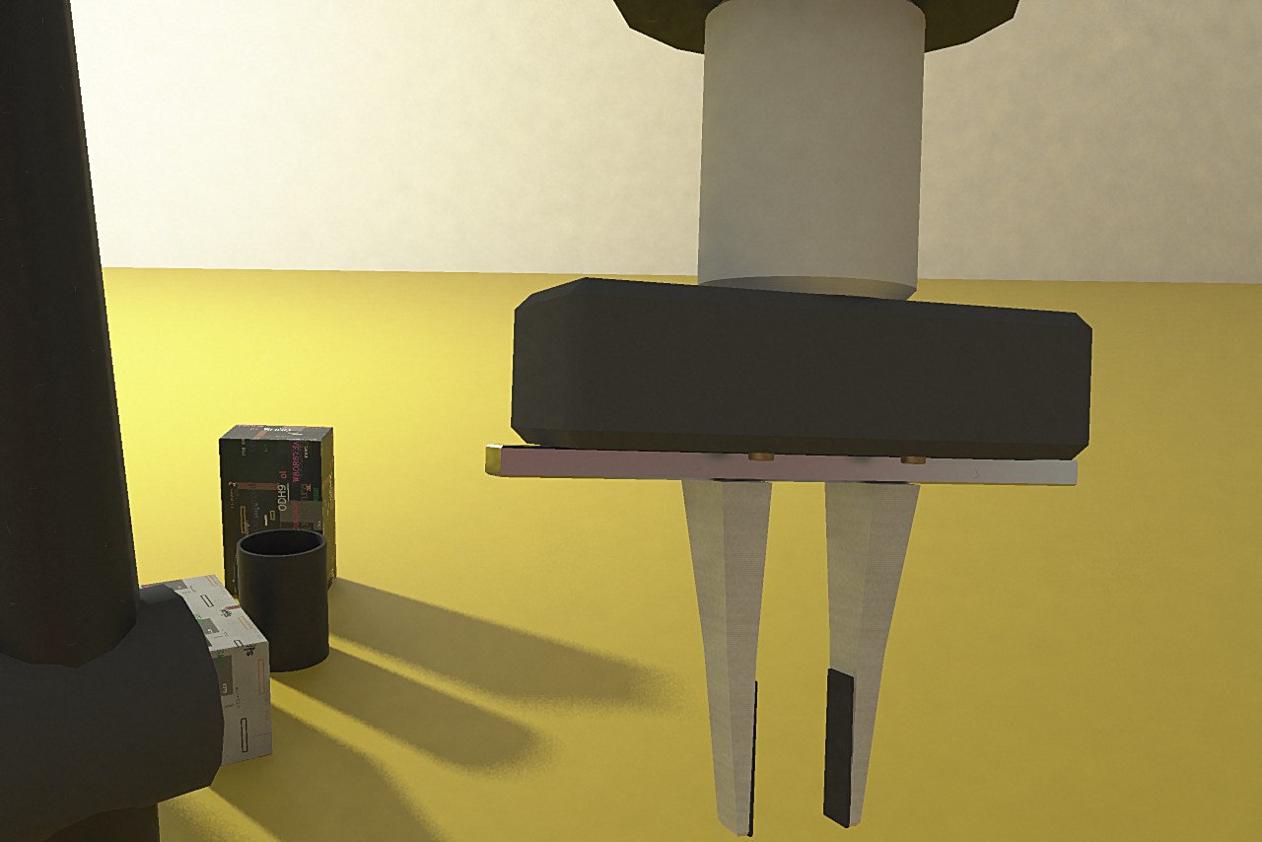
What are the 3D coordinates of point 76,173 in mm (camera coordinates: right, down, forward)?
(-259, -116, 601)

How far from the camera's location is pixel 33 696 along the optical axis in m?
0.58

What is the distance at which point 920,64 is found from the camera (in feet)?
0.85

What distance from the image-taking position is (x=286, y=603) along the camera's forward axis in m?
1.14

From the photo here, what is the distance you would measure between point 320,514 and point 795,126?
44.47 inches

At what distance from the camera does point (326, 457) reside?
1.32 metres

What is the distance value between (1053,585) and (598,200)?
2.91m

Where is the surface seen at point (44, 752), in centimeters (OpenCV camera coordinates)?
(-26.5, 15.0, 58.1)

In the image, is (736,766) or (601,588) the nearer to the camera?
(736,766)

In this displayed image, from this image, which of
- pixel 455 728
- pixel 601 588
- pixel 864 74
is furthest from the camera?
pixel 601 588

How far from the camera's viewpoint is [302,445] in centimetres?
129.4

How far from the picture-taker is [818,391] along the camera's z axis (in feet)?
0.81

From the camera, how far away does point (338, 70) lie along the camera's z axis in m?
3.94

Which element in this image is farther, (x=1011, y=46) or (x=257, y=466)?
(x=1011, y=46)

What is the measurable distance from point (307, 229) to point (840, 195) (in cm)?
396.9

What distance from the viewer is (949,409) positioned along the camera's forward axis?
0.26 metres

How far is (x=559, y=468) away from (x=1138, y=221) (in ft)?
15.04
